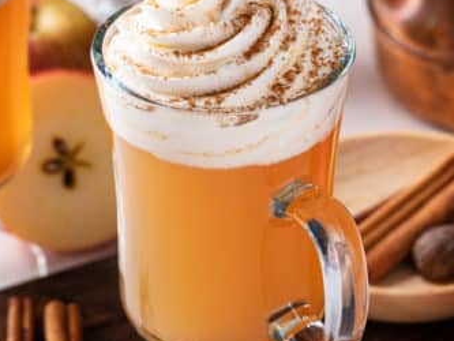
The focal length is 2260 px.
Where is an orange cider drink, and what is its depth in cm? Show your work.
Pixel: (213, 248)
Endpoints: (123, 303), (330, 175)
Size in the image = √((330 - 123)² + (303 - 175)²) = 243 px
Real size ≈ 7.1 cm
Depth = focal length × real size / size in the image = 2260 × 7.1 / 243 = 66.0 cm
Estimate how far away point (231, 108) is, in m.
0.624
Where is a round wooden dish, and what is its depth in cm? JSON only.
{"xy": [397, 173], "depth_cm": 81.0}
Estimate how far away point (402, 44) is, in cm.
85.3
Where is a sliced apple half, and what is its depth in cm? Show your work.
Pixel: (63, 168)
Endpoints: (56, 250), (71, 70)
Size in the image = √((71 - 56)² + (250 - 70)²) = 181 px
Real size ≈ 6.3 cm
Depth = focal length × real size / size in the image = 2260 × 6.3 / 181 = 78.7 cm
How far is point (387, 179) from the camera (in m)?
0.808
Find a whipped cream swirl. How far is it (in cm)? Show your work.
Pixel: (224, 64)
Endpoints: (96, 72), (352, 56)
Size in the image = √((352 - 96)² + (72 - 56)²) = 256 px
Real size ≈ 7.2 cm
Depth = focal length × real size / size in the image = 2260 × 7.2 / 256 = 63.6 cm
